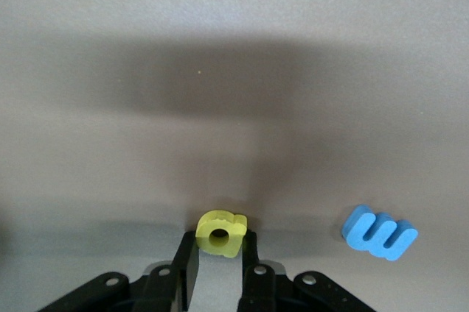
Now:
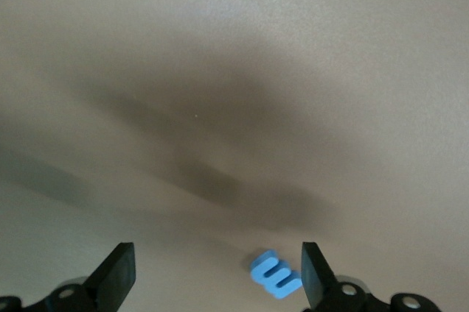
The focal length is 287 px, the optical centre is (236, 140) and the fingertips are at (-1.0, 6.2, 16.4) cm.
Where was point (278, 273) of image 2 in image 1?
[380, 230]
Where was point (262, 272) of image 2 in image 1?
[361, 235]
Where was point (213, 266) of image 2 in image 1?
[297, 247]
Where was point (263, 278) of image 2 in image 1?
[364, 242]
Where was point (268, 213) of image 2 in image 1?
[339, 161]
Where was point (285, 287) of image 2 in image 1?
[396, 244]
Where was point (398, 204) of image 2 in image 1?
out of view
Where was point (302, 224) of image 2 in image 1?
[389, 159]
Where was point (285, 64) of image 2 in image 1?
out of view
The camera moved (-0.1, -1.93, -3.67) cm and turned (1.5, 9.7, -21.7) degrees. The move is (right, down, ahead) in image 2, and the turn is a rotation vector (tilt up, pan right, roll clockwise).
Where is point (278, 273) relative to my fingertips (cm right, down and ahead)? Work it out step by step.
Same point in image 1: (380, 230)
Lens distortion: small
With the camera's turn undone = (380, 230) rotated by (-1.5, -9.7, 21.7) degrees = (284, 269)
Parallax in x = 284 - 278 = 6 px, too small to triangulate
Estimated depth ~ 19.5 cm
Right of the camera = (x - centre x) * depth / focal length = (278 - 236) * 19.5 / 287 = 2.9 cm
Down from the camera = (y - centre y) * depth / focal length = (273 - 140) * 19.5 / 287 = 9.0 cm
From the fingertips = (right, down, depth) - fingertips = (2.9, 9.0, 19.5) - (-1.0, 6.2, 16.4) = (3.9, 2.8, 3.1) cm
Between the fingers? no
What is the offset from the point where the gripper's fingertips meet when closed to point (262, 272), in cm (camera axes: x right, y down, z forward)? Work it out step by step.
Same point in image 1: (361, 235)
Lens distortion: small
With the camera's turn undone = (361, 235) rotated by (-1.5, -9.7, 21.7) degrees = (266, 268)
Parallax in x = 266 - 262 = 4 px, too small to triangulate
Estimated depth ~ 19.5 cm
Right of the camera = (x - centre x) * depth / focal length = (262 - 236) * 19.5 / 287 = 1.8 cm
Down from the camera = (y - centre y) * depth / focal length = (272 - 140) * 19.5 / 287 = 9.0 cm
From the fingertips = (right, down, depth) - fingertips = (1.8, 9.0, 19.5) - (-1.0, 6.2, 16.4) = (2.8, 2.8, 3.1) cm
Between the fingers? no
